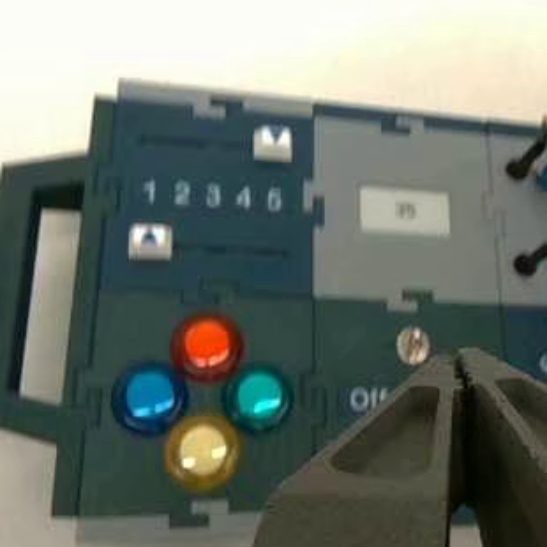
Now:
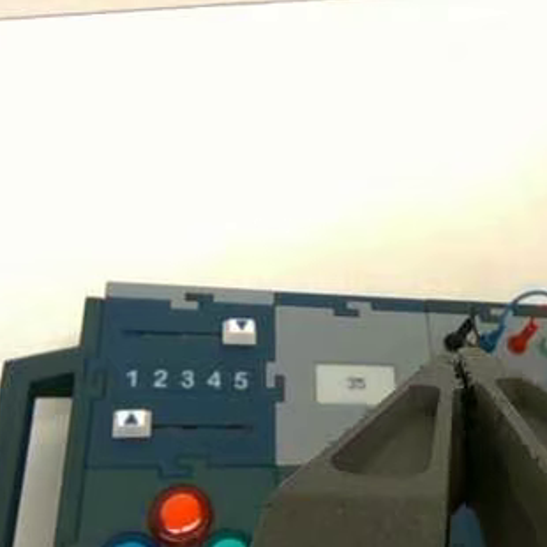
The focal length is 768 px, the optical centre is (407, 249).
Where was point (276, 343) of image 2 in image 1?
[314, 160]
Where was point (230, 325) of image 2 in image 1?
[262, 137]
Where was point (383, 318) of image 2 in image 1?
[438, 138]
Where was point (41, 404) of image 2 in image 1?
[46, 215]
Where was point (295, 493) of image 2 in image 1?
on the gripper
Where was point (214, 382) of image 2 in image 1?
[243, 200]
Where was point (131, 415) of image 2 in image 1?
[149, 233]
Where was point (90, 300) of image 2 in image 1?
[100, 101]
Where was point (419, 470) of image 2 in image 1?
on the gripper
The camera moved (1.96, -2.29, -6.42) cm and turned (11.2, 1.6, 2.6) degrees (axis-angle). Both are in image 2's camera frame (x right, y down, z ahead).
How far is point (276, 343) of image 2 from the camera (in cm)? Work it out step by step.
Match in image 1: (314, 160)
Lens distortion: small
Without the rotation = (314, 160) rotated by (-11.2, -1.6, -2.6) degrees = (292, 315)
Shift in y = 315 - 343 = -28 px
Pixels from centre = 315 - 249 = 66 px
Depth = (focal length * move down - pixels from centre * move ahead) / shift = (768 * (-2.29) - 66 * (-6.42)) / (-28) = (-1758.72 - (-423.72)) / (-28) = -1335 / (-28) = 47.7 cm
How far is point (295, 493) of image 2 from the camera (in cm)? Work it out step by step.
Match in image 1: it moves with the camera, so can't triangulate
Depth by eye: about 8.2 cm
